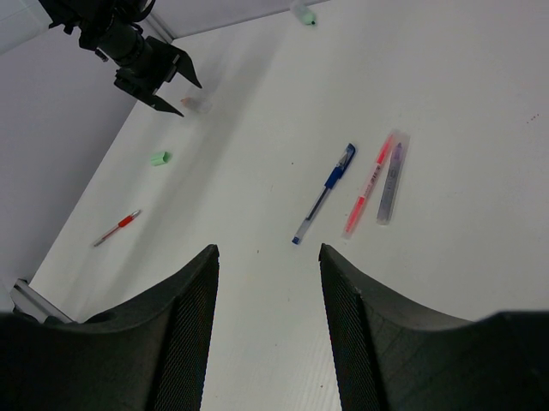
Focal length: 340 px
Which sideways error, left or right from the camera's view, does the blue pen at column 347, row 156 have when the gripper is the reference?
right
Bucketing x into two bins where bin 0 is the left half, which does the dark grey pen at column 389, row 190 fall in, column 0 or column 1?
column 1
